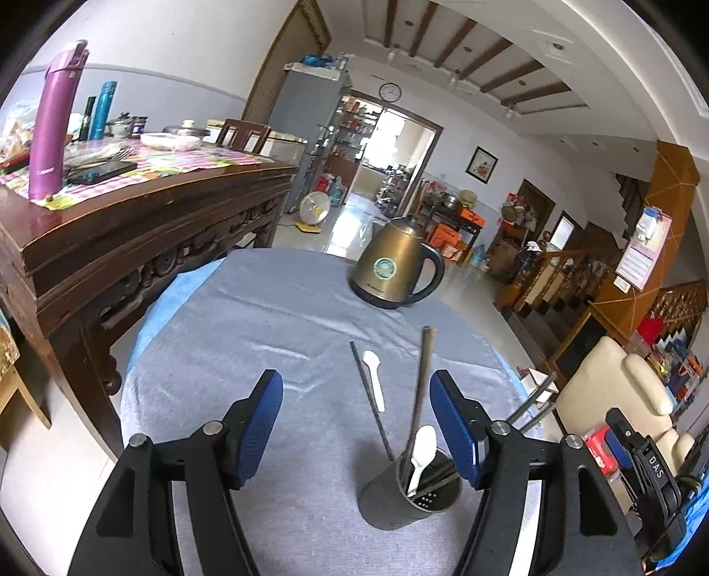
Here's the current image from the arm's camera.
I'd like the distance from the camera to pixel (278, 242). The depth is 2254 mm.
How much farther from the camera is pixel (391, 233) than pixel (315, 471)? 345 mm, approximately.
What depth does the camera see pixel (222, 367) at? Estimated at 352 mm.
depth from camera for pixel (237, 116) 1818 mm.
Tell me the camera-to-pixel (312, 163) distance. Looks like 2876 mm.
